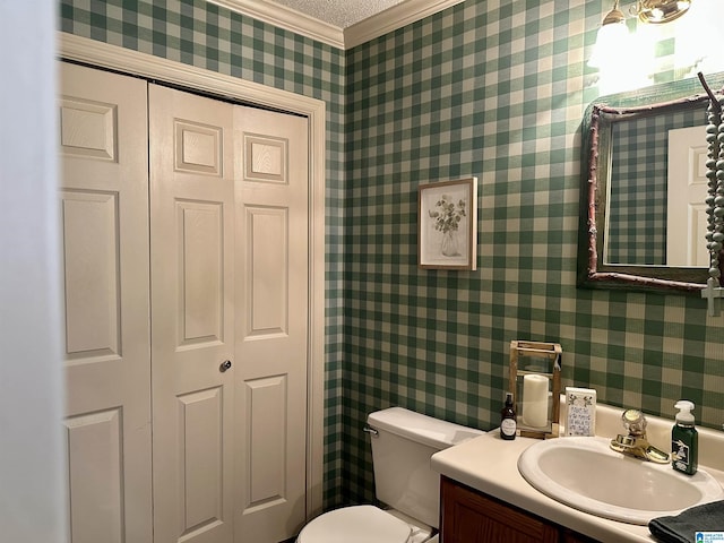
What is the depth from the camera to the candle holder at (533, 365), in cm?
158.1
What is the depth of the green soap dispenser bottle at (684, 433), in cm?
124.7
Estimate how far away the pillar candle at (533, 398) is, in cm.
156.6
